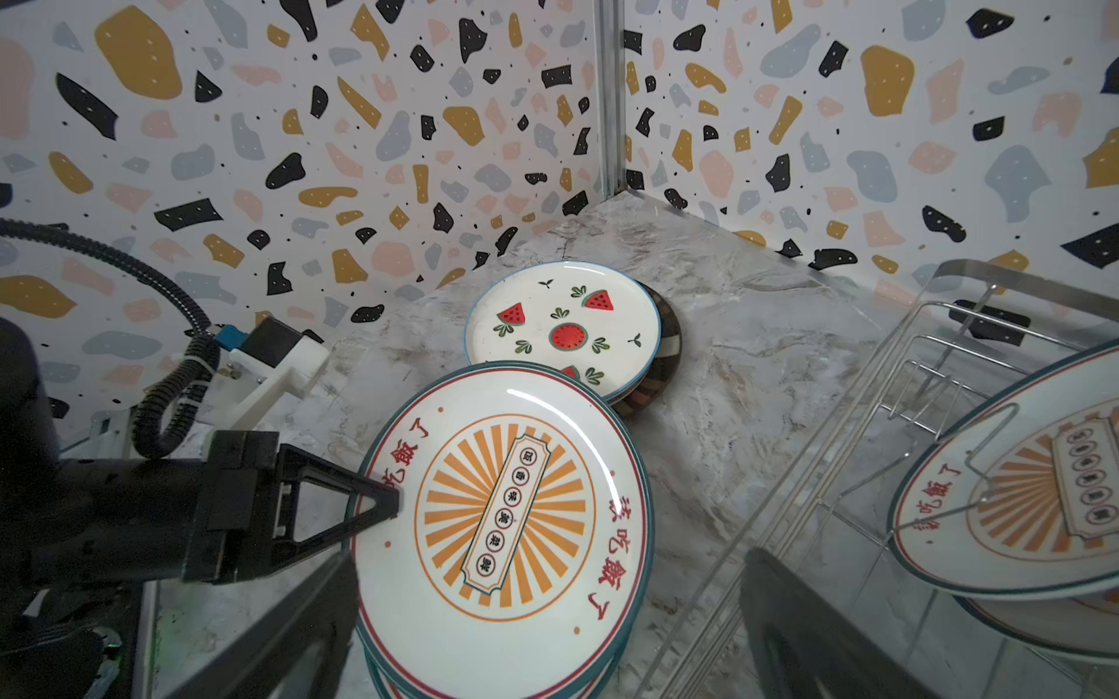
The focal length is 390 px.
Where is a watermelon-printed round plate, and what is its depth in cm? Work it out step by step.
Location: (569, 316)
Edges: (480, 299), (657, 347)
Size in pixels = sqrt((657 - 480)**2 + (347 - 299)**2) = 183 px
Physical size ~ 20.3 cm
Distance from the camera = focal length * physical size / size in pixels = 390 * 20.3 / 183 = 43.3 cm
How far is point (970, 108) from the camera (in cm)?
33.6
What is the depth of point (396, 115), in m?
0.502
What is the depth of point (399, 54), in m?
0.473
